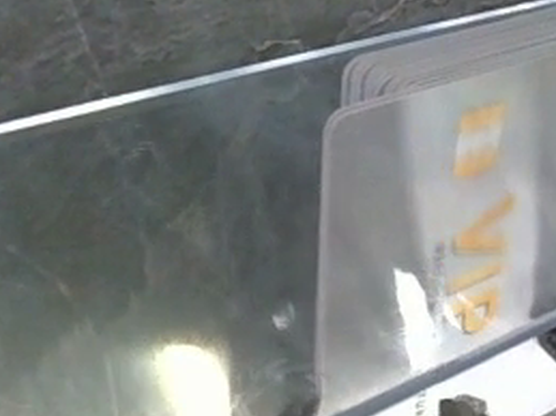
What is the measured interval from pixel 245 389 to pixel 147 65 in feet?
0.203

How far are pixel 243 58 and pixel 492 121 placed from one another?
45 mm

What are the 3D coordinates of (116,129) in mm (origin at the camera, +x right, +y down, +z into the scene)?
(-20, -10, 126)

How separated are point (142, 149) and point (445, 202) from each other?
0.051 meters

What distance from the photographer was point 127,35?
0.121 m

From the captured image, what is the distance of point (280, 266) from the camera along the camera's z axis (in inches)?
5.93

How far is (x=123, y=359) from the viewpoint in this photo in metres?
0.145

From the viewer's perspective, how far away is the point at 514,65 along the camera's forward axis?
0.153 metres

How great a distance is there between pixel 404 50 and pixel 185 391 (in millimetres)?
65

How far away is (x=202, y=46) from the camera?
0.417ft

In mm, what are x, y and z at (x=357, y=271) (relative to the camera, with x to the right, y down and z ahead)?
(13, 11, 154)

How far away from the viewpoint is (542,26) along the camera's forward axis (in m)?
0.155

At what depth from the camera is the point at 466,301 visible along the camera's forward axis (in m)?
0.154

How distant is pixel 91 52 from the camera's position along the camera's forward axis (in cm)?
11.9

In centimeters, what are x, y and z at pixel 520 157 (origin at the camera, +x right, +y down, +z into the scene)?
(4.1, -0.8, 15.4)

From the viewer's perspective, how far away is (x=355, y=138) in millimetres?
145

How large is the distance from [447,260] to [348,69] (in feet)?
0.120
